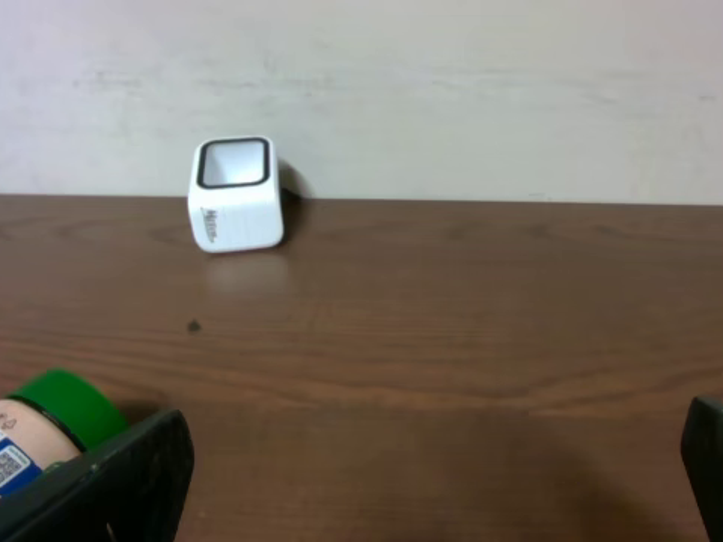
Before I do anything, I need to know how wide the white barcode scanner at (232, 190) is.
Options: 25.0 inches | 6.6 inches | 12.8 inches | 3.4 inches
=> 3.4 inches
